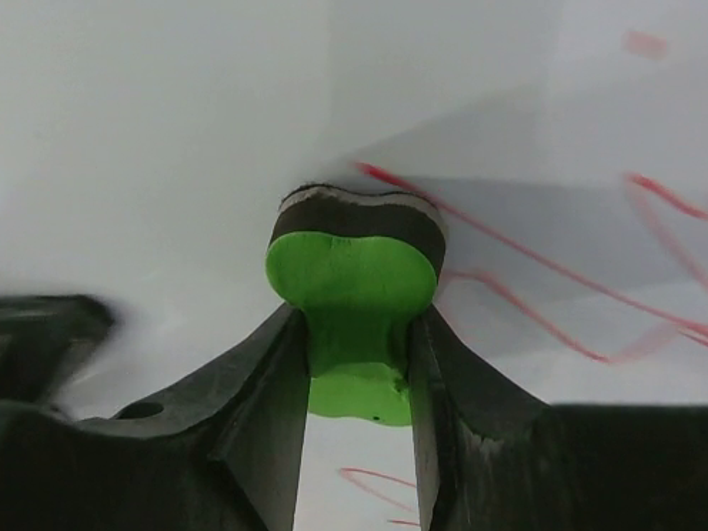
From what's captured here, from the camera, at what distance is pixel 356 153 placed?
0.134 meters

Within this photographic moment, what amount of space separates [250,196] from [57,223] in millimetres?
59

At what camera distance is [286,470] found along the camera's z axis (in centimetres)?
9.8

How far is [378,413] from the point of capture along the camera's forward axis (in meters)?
0.137

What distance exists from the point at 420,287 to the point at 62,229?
0.109 meters

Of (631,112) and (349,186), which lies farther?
(349,186)

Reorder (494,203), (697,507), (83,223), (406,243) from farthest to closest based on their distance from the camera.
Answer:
(83,223), (494,203), (406,243), (697,507)

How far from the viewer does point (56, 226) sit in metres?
0.162

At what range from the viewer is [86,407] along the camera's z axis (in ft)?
0.702

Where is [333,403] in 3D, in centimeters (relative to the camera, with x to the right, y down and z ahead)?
(-0.5, 3.2, 13.5)

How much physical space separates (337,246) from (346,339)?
0.024 metres

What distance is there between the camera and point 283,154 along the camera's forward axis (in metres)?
0.137

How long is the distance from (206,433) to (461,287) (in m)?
0.105

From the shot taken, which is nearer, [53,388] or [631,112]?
[631,112]

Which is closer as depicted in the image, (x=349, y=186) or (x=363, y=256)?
(x=363, y=256)

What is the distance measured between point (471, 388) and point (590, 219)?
73 millimetres

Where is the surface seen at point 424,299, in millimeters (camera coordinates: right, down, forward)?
(15, 7, 116)

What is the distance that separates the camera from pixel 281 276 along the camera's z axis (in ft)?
0.378

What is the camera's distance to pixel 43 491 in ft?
0.113

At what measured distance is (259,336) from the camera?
112 mm

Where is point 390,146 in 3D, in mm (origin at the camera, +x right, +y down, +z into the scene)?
(9, -28, 132)

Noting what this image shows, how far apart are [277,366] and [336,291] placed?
0.083ft

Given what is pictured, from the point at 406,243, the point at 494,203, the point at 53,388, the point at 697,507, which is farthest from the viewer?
the point at 53,388
